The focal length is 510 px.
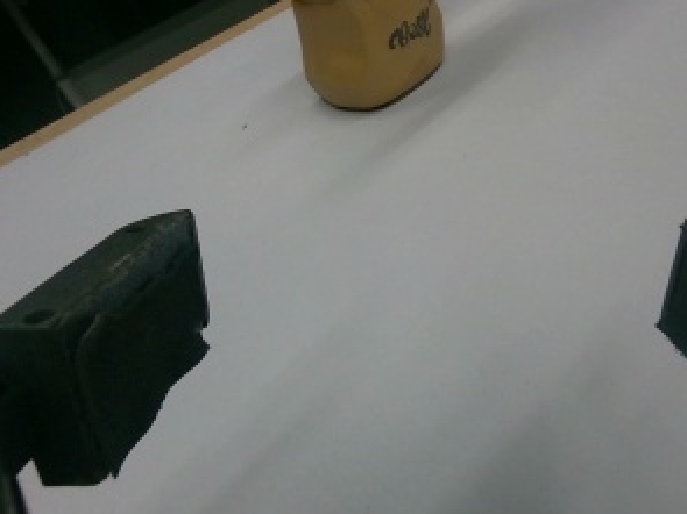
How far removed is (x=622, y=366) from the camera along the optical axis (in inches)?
5.38

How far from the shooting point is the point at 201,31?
5.622 feet

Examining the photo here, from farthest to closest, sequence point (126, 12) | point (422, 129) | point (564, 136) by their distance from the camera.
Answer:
point (126, 12), point (422, 129), point (564, 136)

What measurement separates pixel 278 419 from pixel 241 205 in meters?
0.123

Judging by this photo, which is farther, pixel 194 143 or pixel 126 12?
pixel 126 12

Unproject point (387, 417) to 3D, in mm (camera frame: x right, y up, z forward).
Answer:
(13, -48, 149)

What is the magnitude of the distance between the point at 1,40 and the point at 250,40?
1.297 meters

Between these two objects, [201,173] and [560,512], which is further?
[201,173]

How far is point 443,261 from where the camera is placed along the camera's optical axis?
18.6 centimetres

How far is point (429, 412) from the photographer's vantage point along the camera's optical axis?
5.75 inches

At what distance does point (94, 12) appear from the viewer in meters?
1.531

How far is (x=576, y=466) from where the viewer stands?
0.123 meters

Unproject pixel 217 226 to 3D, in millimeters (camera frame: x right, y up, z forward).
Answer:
(-58, 14, 246)

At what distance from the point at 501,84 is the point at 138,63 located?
162.3cm

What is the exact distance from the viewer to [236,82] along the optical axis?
36.8cm

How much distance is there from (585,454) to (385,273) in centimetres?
9.3

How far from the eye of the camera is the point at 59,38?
1.477 m

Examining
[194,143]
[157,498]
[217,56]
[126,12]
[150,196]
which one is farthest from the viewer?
[126,12]

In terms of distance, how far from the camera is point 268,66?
37.4cm

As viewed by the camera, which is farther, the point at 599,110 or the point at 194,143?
the point at 194,143

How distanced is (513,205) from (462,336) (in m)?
0.065

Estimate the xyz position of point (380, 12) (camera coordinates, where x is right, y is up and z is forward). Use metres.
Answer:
(0.019, 0.121, 0.248)

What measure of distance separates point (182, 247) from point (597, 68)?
0.801ft
